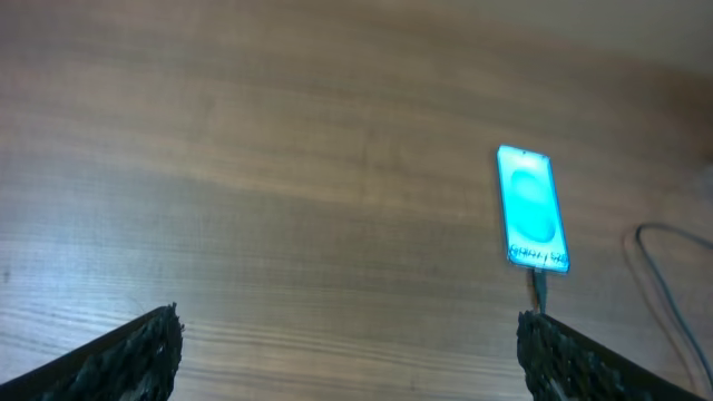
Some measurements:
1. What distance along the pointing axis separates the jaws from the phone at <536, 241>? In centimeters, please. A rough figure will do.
about 25 centimeters
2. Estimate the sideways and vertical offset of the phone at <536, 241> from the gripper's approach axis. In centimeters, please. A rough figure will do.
right: 19 centimeters; down: 13 centimeters
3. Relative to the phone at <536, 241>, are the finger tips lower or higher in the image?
lower
